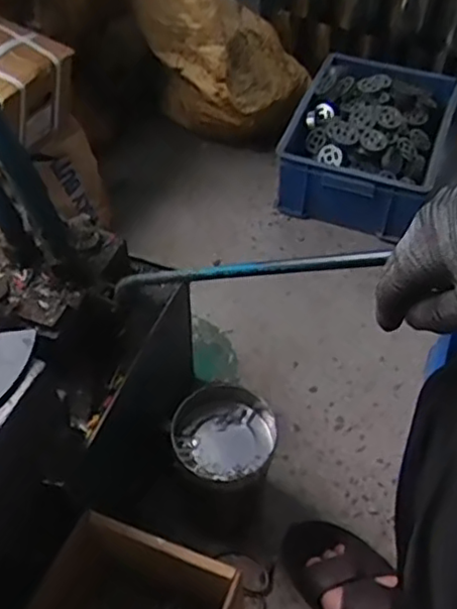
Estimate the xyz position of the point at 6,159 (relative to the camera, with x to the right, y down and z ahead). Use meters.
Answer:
(-0.204, -0.134, 0.606)

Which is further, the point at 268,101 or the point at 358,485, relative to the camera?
the point at 268,101

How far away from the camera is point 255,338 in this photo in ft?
3.72

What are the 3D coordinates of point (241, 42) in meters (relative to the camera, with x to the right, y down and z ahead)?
(0.030, -0.587, 1.447)

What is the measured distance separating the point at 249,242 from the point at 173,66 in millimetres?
387

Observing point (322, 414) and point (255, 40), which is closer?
point (322, 414)

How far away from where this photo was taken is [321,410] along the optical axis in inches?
41.22

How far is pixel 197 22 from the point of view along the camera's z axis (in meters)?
1.20

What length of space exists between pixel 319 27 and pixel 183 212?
1.942 feet

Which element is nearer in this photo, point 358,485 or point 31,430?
point 31,430

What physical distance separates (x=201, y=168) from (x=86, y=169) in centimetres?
35.8

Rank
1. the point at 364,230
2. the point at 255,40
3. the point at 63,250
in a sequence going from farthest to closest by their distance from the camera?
the point at 255,40, the point at 364,230, the point at 63,250

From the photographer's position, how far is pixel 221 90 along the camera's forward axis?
1.29 metres

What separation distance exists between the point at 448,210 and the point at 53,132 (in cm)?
90.3

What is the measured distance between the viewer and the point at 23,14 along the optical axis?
1.22 meters

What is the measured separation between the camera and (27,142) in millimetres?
1077

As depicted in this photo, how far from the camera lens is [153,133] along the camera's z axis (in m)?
1.57

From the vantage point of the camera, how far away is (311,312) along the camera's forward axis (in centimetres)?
111.3

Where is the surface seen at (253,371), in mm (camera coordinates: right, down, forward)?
(42, 111, 1083)

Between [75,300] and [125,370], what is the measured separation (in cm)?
11.5

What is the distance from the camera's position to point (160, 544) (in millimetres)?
704

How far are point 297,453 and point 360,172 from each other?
0.54 m

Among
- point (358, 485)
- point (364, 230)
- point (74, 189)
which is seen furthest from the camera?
point (364, 230)
